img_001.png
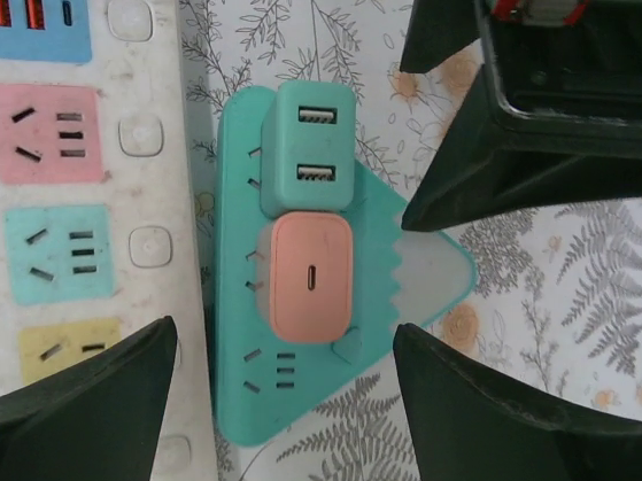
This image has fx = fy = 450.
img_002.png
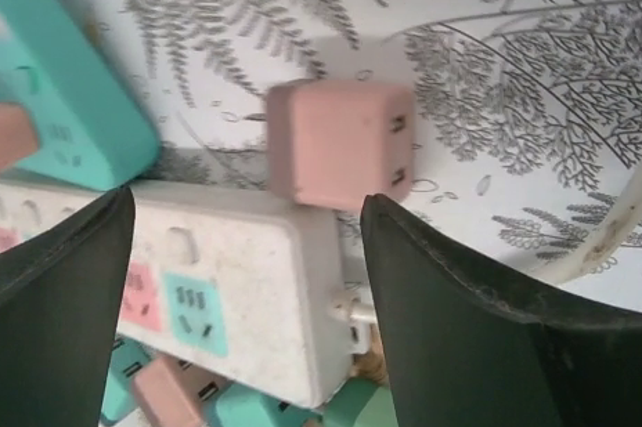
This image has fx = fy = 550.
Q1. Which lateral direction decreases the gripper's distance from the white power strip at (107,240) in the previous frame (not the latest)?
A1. Left

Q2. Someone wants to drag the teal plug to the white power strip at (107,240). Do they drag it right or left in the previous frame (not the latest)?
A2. Left

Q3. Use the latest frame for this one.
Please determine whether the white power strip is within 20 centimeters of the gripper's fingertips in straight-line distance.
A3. Yes

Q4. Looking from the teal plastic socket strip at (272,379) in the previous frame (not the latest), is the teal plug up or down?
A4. Up

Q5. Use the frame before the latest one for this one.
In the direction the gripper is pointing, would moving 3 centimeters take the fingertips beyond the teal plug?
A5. No

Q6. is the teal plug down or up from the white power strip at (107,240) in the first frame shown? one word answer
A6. Up

